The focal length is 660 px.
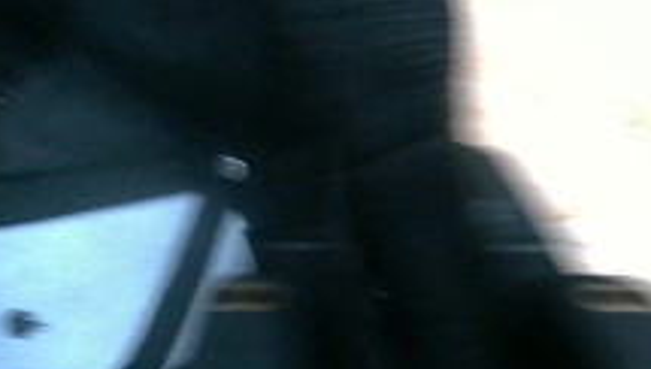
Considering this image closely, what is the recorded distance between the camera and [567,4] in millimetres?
347

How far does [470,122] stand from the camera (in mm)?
282

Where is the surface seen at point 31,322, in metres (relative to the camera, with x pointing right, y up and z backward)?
(-0.086, -0.040, -0.193)

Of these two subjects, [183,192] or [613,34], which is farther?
[613,34]

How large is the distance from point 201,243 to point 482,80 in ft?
0.507

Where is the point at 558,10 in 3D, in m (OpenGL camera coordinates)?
(0.122, 0.092, -0.342)

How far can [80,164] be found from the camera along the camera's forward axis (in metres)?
0.216

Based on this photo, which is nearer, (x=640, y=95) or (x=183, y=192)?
(x=183, y=192)

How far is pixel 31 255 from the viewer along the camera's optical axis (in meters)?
0.204

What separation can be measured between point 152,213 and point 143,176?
13 mm

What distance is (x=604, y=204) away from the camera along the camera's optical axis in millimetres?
271

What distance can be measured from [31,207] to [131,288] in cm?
4.4

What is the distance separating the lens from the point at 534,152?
0.917 ft

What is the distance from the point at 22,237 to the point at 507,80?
0.213 meters

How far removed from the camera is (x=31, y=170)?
21.3 cm

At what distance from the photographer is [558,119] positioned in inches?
11.62
